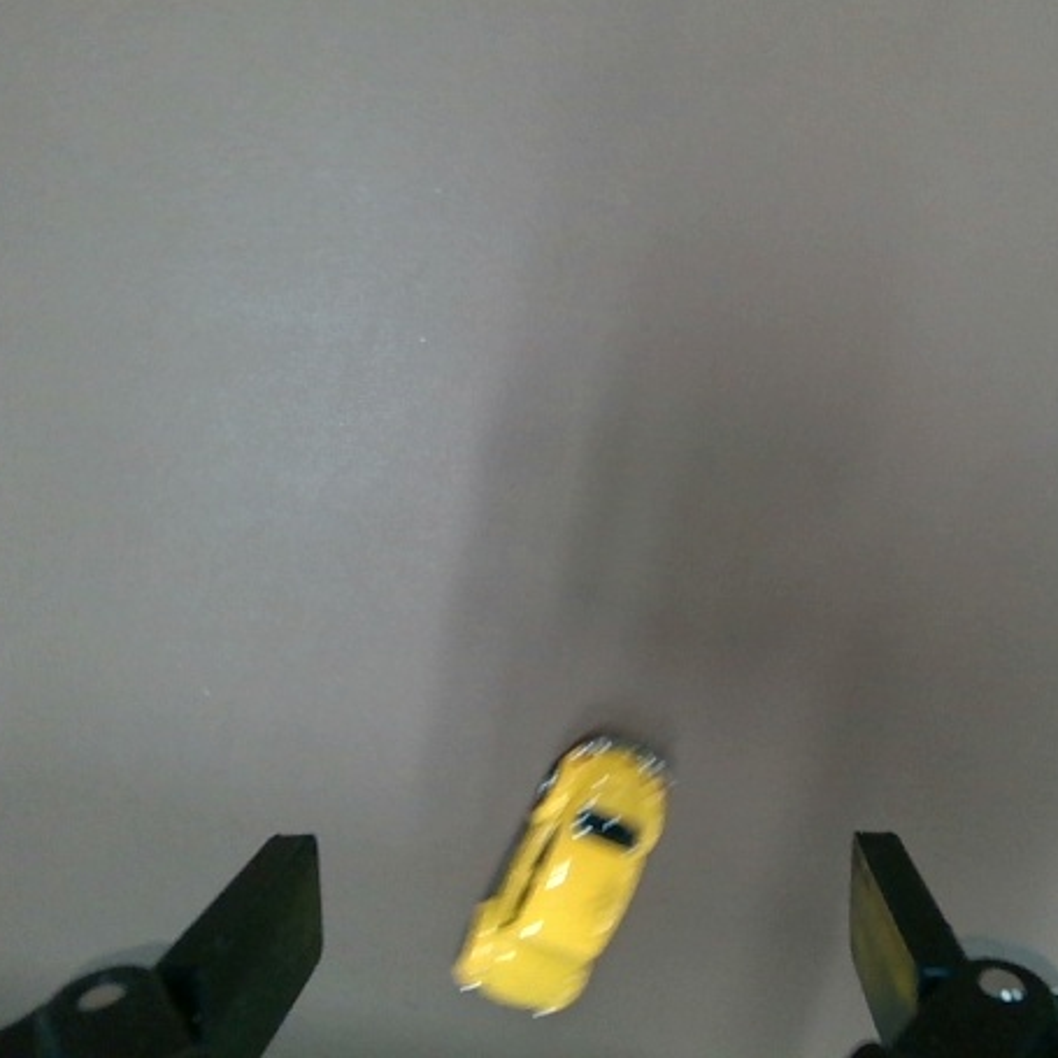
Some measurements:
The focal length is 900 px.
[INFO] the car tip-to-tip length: 10.6 cm
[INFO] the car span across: 4.8 cm
